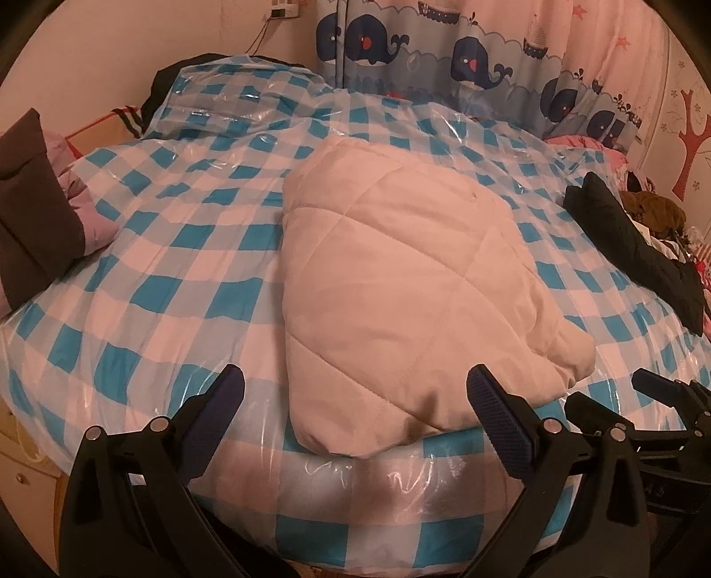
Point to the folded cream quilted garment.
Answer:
(400, 285)

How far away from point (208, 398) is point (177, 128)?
0.706 m

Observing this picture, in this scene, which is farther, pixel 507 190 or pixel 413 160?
pixel 507 190

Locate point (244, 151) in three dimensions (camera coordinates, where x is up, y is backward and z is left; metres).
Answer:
(0.317, -0.533, 0.249)

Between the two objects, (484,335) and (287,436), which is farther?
(287,436)

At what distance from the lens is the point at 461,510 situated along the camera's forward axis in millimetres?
156

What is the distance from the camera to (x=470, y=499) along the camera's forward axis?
6.36 inches

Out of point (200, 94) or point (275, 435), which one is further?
point (200, 94)

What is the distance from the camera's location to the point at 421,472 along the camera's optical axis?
0.180 m

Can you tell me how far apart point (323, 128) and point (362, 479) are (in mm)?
756

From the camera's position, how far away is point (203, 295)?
0.281 m

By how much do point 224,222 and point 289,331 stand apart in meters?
0.282

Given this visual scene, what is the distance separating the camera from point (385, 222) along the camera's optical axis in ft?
0.639

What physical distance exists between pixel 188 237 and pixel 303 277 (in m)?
0.269

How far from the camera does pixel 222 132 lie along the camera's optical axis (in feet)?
1.790

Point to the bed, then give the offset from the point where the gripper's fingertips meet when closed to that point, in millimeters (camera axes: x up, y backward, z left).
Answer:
[133, 285], offset (42, -135, 279)

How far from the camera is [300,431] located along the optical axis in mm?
150

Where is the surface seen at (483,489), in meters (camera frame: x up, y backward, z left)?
(-0.168, -0.166, -0.110)

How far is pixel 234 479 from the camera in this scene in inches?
6.32
